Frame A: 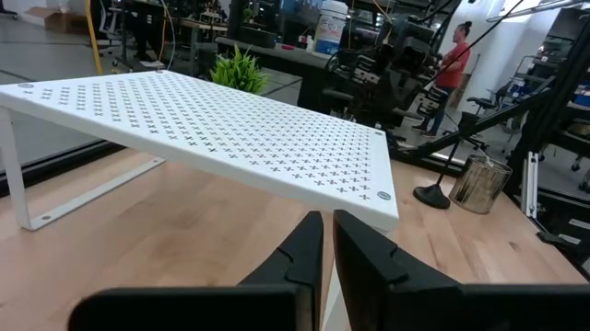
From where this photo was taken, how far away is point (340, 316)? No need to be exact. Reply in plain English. I'd estimate 9 in.
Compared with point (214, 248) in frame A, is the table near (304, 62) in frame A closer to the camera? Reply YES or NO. NO
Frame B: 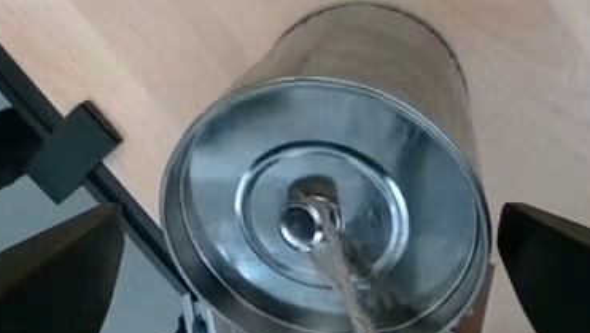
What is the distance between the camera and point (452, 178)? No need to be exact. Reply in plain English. Roughly 4 in from the viewpoint.
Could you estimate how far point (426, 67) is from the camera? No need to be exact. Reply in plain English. It's about 5 in away.
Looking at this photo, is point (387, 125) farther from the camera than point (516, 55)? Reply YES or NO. NO
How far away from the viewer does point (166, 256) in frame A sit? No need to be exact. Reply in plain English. The depth is 12 in.
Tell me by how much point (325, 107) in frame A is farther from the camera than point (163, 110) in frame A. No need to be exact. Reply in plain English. It's 32 in deeper.
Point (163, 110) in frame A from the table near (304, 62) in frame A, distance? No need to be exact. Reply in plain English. roughly 33 in
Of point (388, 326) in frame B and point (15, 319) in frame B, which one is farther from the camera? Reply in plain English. It would be point (388, 326) in frame B.
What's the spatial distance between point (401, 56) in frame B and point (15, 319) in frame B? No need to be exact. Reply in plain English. About 4 in apart.
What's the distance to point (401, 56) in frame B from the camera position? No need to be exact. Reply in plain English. 5 in, roughly.
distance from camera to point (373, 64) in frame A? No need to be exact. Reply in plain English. It's about 24 in away.
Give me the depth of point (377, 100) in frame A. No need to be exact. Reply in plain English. Close to 22 in.
